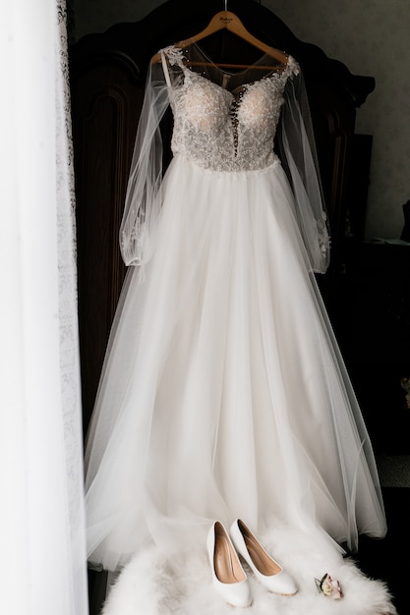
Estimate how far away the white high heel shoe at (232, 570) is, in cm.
159.0
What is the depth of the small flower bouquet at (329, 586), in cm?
152.5
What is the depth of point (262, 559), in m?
1.622
